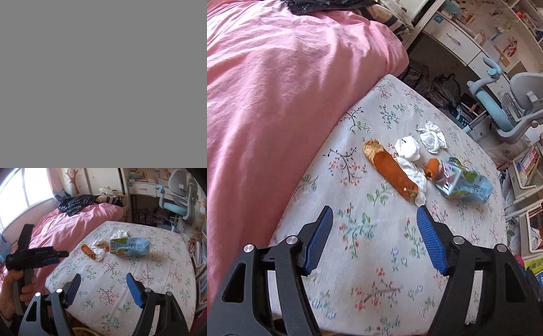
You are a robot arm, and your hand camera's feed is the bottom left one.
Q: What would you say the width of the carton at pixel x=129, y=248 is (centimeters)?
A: 6.2
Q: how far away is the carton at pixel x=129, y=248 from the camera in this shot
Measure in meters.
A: 0.227
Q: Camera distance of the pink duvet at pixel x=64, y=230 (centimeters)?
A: 37.5
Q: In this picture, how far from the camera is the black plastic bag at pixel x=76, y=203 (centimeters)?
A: 74.0
